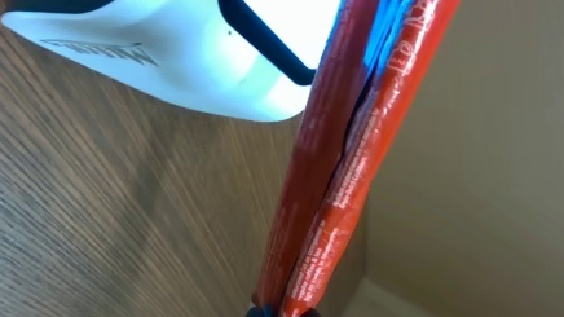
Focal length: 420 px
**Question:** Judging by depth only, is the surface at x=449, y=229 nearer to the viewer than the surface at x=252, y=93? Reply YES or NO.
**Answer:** NO

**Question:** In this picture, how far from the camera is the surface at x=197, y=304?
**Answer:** 27.9 cm

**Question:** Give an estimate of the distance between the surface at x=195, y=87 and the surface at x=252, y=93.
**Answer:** 1.8 cm

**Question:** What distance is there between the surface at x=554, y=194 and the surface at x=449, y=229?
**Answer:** 13.9 cm

